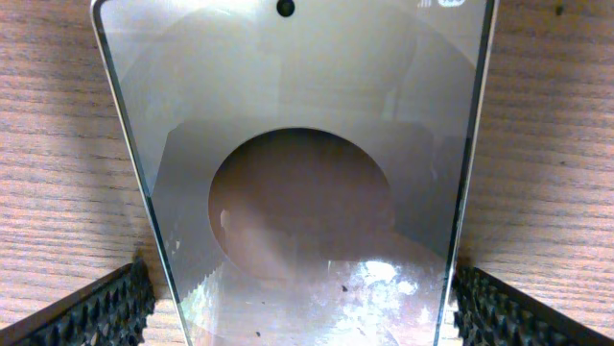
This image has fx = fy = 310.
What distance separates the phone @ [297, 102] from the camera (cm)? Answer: 6.8
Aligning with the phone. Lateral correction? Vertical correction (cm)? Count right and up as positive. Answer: [-0.2, 5.6]
